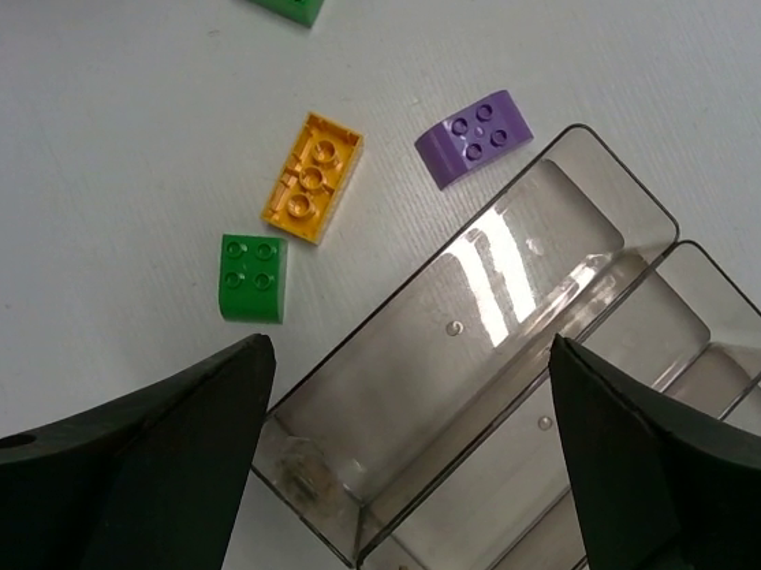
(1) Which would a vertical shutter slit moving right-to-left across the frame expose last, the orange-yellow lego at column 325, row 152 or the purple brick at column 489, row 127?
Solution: The orange-yellow lego.
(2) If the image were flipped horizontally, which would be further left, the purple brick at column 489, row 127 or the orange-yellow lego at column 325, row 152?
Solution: The purple brick.
